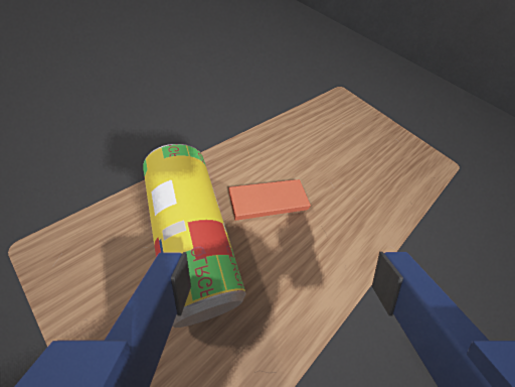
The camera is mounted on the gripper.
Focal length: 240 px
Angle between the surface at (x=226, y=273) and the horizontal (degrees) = 36
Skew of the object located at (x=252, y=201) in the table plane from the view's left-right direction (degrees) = 14
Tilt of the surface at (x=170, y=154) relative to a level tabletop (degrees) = 5
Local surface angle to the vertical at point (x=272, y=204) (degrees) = 90
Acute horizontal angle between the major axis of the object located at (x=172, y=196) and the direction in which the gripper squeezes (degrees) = 70
